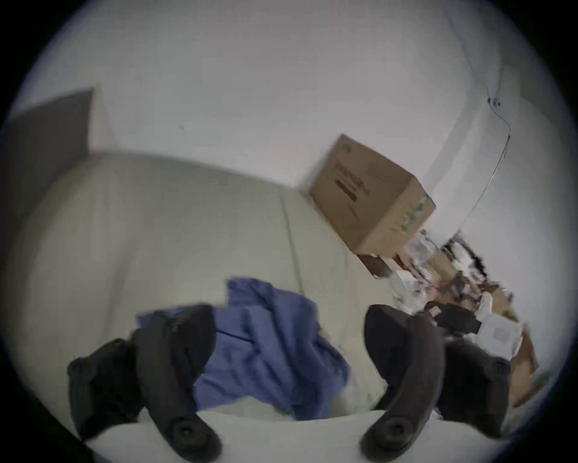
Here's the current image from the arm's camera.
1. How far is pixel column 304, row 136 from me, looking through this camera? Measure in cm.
94.5 centimeters
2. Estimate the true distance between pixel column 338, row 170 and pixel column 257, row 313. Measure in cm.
96.9 centimeters
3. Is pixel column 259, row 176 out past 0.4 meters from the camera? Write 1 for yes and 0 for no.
1
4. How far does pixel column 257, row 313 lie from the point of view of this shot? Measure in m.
0.356 meters
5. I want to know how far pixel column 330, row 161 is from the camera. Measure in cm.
109.5 centimeters
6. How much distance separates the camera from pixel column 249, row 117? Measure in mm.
762 millimeters
